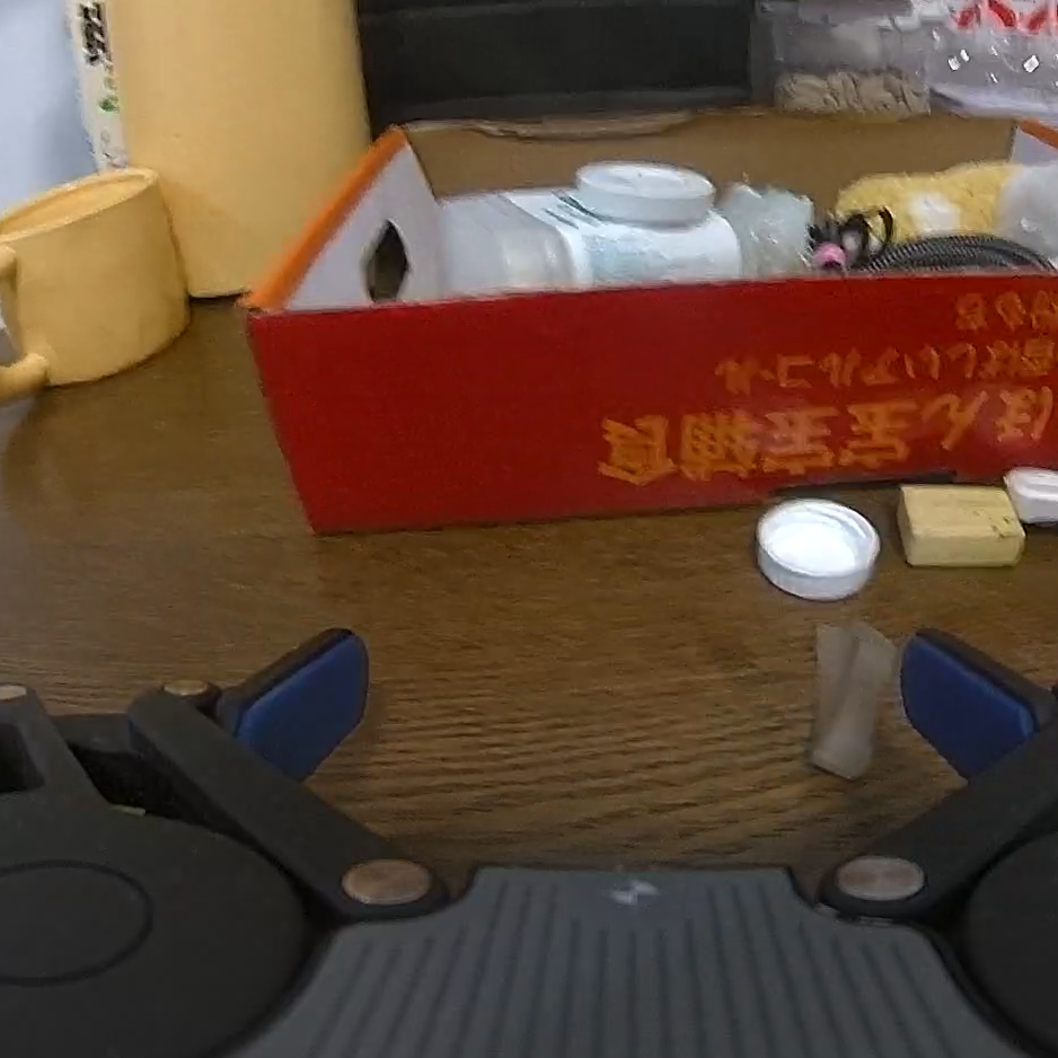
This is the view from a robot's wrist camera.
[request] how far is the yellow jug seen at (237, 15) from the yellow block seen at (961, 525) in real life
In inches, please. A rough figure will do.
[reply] 15 inches
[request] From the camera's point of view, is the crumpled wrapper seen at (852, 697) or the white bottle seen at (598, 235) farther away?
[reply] The white bottle
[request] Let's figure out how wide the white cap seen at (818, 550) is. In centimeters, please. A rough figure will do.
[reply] 3 centimeters
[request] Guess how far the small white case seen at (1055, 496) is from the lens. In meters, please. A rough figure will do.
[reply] 0.21 meters
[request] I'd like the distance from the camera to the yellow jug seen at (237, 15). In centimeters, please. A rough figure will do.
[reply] 33 centimeters
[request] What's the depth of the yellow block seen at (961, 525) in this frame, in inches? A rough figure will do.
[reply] 8 inches
